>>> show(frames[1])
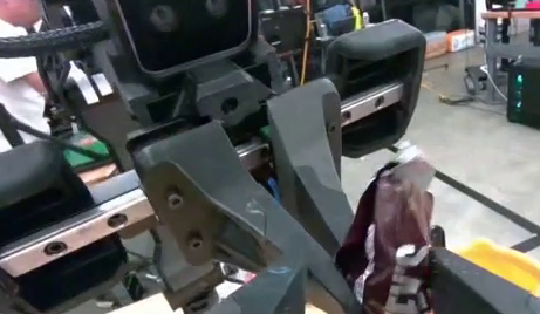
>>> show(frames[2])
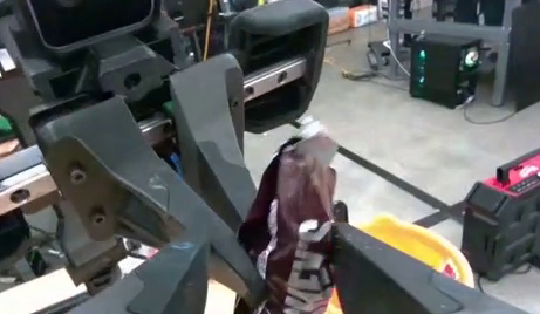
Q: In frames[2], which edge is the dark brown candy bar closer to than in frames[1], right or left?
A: left
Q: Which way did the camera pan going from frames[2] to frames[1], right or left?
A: left
